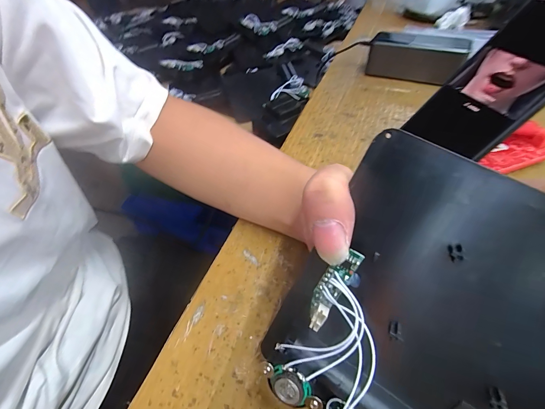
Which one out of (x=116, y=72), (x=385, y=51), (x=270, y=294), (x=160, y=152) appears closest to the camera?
(x=270, y=294)

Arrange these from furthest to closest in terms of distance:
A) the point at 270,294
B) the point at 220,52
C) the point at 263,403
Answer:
1. the point at 220,52
2. the point at 270,294
3. the point at 263,403

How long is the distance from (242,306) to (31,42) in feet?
0.728

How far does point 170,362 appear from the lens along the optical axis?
179 mm

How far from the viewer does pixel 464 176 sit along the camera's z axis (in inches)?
4.00

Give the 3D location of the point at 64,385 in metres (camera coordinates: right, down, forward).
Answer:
(-0.184, 0.160, 0.256)

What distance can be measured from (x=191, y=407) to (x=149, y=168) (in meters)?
0.222

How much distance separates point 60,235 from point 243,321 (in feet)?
0.542

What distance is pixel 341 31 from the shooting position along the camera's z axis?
0.725m

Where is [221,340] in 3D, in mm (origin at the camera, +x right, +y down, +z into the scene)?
(-33, 87, 186)

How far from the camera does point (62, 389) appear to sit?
0.253 m

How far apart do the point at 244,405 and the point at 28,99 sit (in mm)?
252

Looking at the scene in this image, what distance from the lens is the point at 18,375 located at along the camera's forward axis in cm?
23.6

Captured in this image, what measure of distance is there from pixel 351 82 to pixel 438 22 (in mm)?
306

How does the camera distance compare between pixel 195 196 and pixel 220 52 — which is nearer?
pixel 195 196

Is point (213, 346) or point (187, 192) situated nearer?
point (213, 346)

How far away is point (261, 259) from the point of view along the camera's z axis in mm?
226

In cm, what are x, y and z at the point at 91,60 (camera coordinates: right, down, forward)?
(-13.9, -11.0, 22.2)

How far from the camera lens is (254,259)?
22.6 centimetres

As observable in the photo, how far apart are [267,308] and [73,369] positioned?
20.5cm

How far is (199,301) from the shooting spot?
8.08 inches

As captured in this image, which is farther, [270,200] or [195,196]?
[195,196]

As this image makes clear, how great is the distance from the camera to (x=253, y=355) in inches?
7.02
